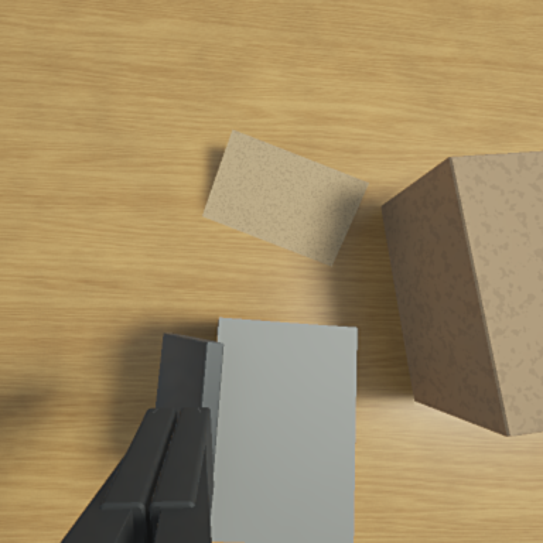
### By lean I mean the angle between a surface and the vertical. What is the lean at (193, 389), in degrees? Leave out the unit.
21

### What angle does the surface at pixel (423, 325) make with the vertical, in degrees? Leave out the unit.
0

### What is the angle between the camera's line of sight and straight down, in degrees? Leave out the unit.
13

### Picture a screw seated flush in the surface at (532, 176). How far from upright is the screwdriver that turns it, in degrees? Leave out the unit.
0

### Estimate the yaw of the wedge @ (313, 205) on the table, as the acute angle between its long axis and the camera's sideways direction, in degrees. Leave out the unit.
20

